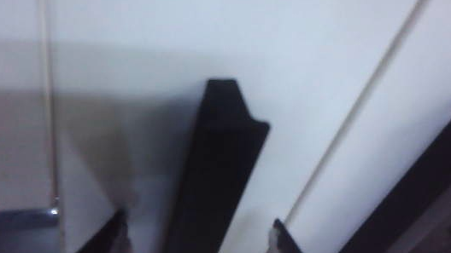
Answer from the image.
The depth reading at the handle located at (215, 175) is 80 mm.
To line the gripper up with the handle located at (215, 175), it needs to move 6 mm to the right.
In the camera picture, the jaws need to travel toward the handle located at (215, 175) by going up.
